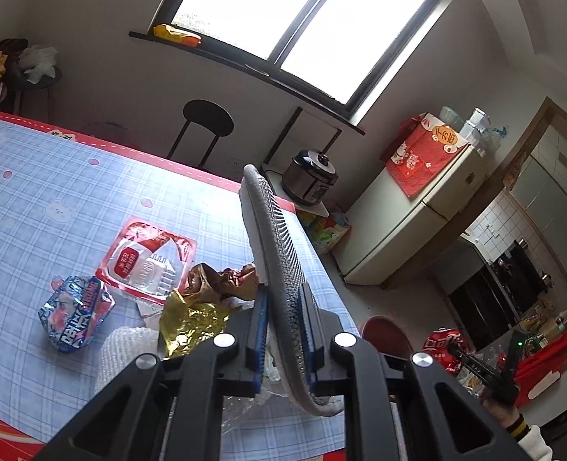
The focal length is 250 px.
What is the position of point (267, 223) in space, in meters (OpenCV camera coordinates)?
(-0.007, -0.003, 0.114)

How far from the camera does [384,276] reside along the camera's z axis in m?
2.006

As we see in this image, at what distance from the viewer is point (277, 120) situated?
141.0cm

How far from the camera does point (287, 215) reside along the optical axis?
0.700 m

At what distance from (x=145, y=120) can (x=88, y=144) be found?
0.822 metres

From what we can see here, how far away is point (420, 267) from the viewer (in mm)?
2061

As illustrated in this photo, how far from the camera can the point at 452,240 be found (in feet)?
6.133

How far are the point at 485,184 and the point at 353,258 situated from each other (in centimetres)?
123.1

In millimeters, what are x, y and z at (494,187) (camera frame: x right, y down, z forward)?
(1661, -336, 1461)

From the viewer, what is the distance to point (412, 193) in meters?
1.496

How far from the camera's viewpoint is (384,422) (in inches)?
1.73

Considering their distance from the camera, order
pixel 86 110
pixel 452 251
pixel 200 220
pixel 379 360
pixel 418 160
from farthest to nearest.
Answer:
1. pixel 452 251
2. pixel 418 160
3. pixel 86 110
4. pixel 200 220
5. pixel 379 360

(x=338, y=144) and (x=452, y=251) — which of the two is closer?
(x=338, y=144)

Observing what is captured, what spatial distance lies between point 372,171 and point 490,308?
2.341m

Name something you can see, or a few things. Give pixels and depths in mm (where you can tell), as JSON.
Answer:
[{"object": "black stool", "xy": [206, 125], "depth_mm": 988}, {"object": "blue foil packet", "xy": [74, 314], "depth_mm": 230}, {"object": "grey mesh insole", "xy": [277, 254]}, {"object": "gold wrapper", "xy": [187, 324], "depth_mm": 276}, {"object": "brown wrapper", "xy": [224, 281], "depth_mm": 349}, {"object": "bin", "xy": [385, 334], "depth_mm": 667}]

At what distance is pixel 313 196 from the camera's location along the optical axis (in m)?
1.408

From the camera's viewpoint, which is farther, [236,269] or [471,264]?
[471,264]

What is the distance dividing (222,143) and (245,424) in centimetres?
142.9
